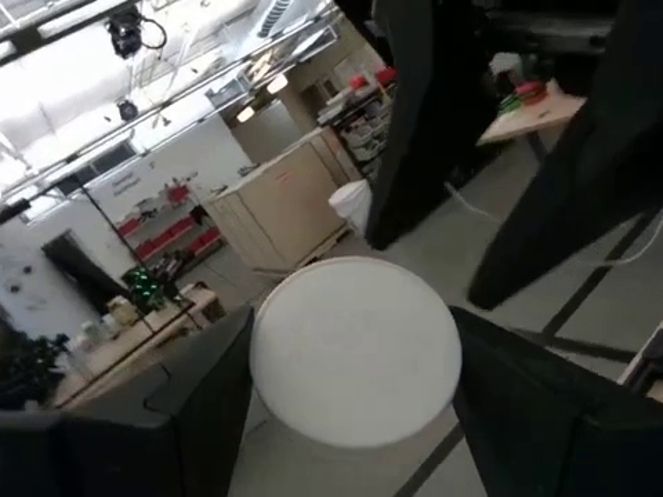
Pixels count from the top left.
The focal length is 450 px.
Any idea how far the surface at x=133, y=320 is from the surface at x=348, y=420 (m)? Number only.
3.64
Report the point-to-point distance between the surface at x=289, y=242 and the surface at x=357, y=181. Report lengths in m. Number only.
0.92
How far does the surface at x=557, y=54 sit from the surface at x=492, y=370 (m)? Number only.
0.12
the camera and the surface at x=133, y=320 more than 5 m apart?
no
